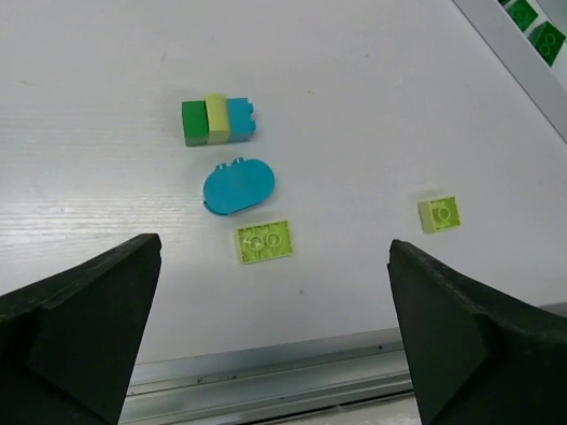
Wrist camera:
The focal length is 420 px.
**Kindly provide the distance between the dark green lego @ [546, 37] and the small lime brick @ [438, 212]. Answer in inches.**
10 inches

